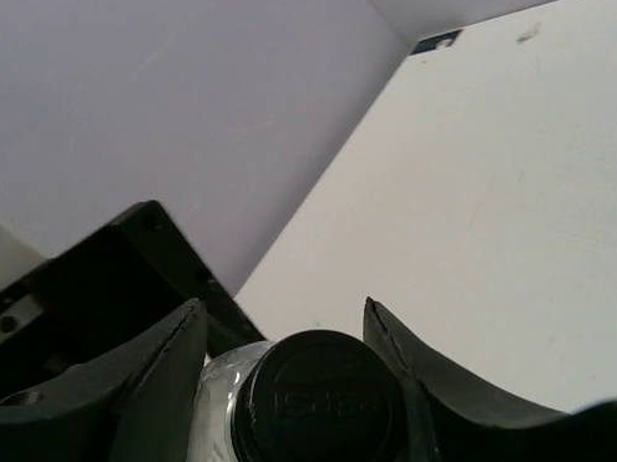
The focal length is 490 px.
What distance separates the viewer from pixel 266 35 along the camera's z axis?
789 millimetres

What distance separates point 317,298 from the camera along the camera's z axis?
60.7 centimetres

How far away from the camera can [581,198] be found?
0.401 metres

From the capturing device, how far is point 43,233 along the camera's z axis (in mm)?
703

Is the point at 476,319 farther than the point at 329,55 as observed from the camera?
No

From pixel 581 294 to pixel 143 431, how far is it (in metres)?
0.345

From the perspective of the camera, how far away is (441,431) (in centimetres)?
6.8

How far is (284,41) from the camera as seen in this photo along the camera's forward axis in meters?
0.803

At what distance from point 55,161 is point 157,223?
57.7cm

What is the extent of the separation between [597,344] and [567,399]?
4.2 cm

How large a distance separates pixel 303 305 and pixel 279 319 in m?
0.045

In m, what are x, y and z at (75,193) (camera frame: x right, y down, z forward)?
(-0.341, -0.054, 0.713)

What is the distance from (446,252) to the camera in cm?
48.2

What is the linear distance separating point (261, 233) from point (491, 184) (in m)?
0.436

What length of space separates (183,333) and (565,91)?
19.75 inches

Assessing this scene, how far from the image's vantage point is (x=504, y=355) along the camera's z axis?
0.365 meters

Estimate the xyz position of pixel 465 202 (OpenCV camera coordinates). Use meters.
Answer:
(0.162, -0.029, 0.507)

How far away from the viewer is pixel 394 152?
685mm

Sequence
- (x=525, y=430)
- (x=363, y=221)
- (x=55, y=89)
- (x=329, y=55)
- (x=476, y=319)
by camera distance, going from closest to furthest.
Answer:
1. (x=525, y=430)
2. (x=476, y=319)
3. (x=363, y=221)
4. (x=55, y=89)
5. (x=329, y=55)

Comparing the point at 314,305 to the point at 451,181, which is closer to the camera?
the point at 451,181

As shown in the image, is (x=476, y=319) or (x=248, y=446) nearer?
(x=248, y=446)

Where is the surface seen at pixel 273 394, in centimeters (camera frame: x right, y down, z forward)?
(-0.6, 2.9, 8.6)

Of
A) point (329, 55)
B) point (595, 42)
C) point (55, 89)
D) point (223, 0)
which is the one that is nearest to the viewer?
point (595, 42)
